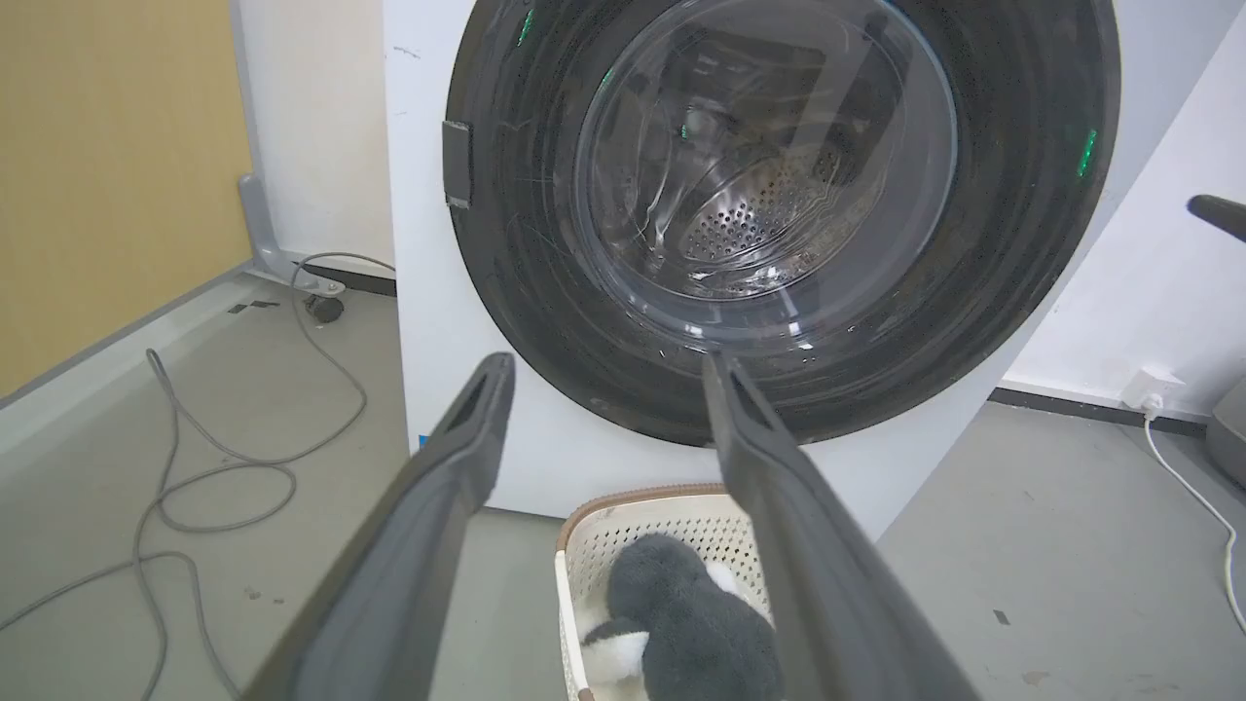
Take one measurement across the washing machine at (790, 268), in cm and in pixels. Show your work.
Physical span ≈ 57.0 cm
Edge pixels: (398, 268), (1071, 268)
Span in pixels = 1071 − 398 = 673 px
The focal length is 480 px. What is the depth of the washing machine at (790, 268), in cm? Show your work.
Distance = focal length × physical span / span in pixels = 480 × 57.0 / 673 = 40.7 cm
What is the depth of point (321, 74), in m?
0.85
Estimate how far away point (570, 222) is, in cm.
42.6
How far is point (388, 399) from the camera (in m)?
0.81
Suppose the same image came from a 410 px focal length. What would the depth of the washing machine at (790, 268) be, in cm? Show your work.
Distance = focal length × physical span / span in pixels = 410 × 57.0 / 673 = 34.7 cm
